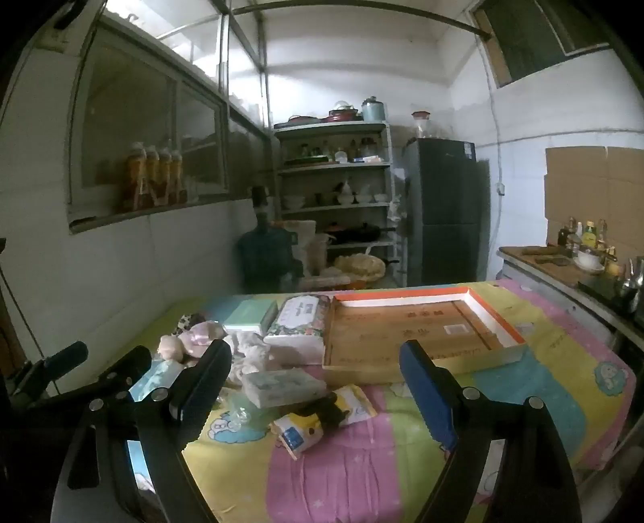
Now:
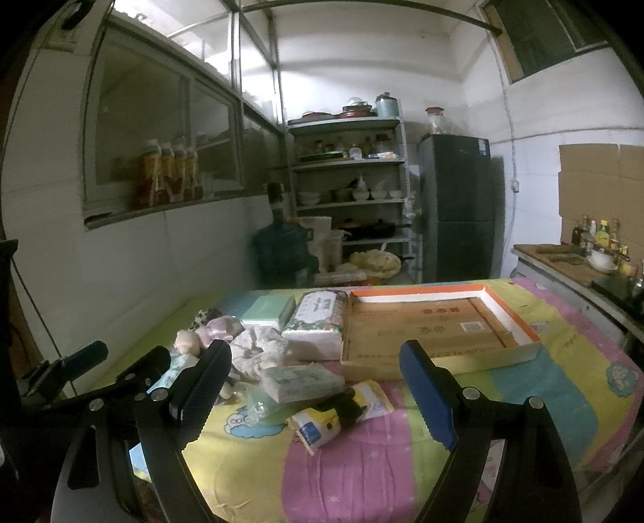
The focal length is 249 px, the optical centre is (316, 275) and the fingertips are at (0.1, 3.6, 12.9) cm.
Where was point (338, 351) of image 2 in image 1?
[319, 355]
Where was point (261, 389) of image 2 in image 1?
[243, 394]
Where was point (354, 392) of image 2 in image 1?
[336, 396]
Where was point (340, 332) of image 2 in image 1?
[322, 336]
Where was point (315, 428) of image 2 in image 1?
[297, 433]
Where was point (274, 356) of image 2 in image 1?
[256, 361]
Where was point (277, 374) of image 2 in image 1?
[259, 379]
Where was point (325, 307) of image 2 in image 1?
[307, 312]
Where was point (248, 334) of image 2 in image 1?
[230, 339]
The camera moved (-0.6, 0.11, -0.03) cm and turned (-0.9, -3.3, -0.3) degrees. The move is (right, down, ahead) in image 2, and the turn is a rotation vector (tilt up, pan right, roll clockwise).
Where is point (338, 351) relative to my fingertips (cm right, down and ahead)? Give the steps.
Same point in image 1: (319, 355)
Lens distortion: small
Corrected for the turn = (319, 355) rotated by (0.9, 3.3, 0.3) degrees = (333, 351)
Parallax in x = 333 − 338 = -5 px, too small to triangulate
Depth by eye ≈ 32.9 cm
Right of the camera ≈ 2.9 cm
Down from the camera ≈ 10.4 cm
From the fingertips = (right, down, depth) − fingertips = (2.9, 10.4, 32.9) − (0.1, 3.6, 12.9) = (2.8, 6.8, 20.0) cm
Between the fingers? no
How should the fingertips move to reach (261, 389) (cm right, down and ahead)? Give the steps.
Same point in image 1: (243, 394)
Lens distortion: too large to triangulate
Depth by eye ≈ 24.0 cm
Right of the camera ≈ -5.9 cm
Down from the camera ≈ 12.1 cm
From the fingertips = (right, down, depth) − fingertips = (-5.9, 12.1, 24.0) − (0.1, 3.6, 12.9) = (-6.0, 8.5, 11.1) cm
Between the fingers? no
